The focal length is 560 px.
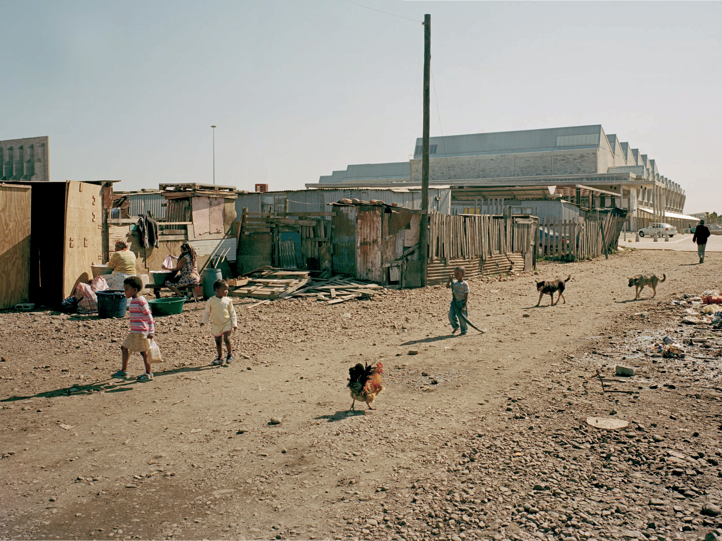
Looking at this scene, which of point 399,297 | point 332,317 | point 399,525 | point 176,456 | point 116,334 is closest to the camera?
point 399,525

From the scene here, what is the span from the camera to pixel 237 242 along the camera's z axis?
17.8 m

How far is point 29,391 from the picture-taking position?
6.58 m

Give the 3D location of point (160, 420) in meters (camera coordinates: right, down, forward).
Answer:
(-1.91, 1.44, 5.44)

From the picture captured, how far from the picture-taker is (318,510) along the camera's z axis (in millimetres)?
3626

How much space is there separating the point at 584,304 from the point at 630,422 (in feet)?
26.3

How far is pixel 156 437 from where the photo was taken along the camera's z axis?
5.01 m

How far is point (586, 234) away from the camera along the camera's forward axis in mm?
25820

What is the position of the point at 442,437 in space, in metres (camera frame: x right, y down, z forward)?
(0.70, 1.45, 4.80)

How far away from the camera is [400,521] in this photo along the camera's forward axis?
137 inches

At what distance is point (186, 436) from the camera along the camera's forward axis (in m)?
5.01

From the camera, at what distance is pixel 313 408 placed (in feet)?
18.8

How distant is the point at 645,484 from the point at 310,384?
386 cm

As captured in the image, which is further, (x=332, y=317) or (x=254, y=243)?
(x=254, y=243)

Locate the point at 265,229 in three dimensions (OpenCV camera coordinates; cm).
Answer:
(-294, -126, 1731)

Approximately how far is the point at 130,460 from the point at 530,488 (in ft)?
10.1

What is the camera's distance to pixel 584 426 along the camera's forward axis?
4.94 meters

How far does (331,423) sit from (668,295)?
37.0 ft

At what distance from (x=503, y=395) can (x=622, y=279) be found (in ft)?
44.1

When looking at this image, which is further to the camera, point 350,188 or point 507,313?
point 350,188

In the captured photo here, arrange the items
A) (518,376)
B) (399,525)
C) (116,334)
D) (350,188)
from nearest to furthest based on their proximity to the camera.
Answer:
(399,525)
(518,376)
(116,334)
(350,188)

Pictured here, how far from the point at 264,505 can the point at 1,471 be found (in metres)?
2.19

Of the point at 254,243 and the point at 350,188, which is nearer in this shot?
the point at 254,243
